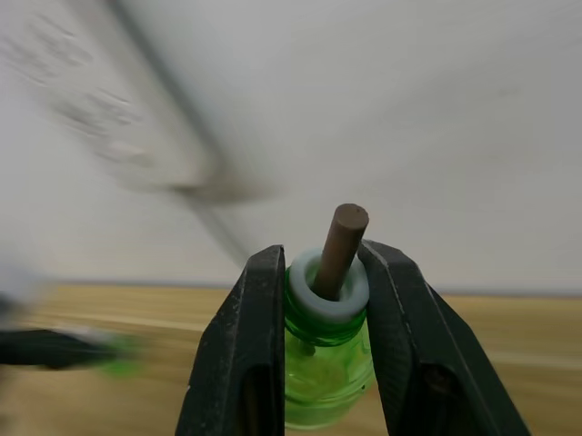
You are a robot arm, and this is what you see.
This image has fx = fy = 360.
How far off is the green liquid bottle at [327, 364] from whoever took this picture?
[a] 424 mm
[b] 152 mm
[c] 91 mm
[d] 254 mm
[c] 91 mm
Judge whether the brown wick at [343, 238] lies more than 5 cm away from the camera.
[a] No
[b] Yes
[b] Yes
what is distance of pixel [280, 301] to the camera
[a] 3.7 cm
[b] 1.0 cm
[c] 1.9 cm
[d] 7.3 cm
[d] 7.3 cm
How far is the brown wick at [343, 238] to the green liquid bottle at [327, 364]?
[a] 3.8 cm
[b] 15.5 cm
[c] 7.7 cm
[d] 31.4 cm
[a] 3.8 cm
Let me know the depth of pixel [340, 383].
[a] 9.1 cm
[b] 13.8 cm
[a] 9.1 cm
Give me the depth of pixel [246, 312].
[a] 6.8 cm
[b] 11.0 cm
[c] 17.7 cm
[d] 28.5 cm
[a] 6.8 cm
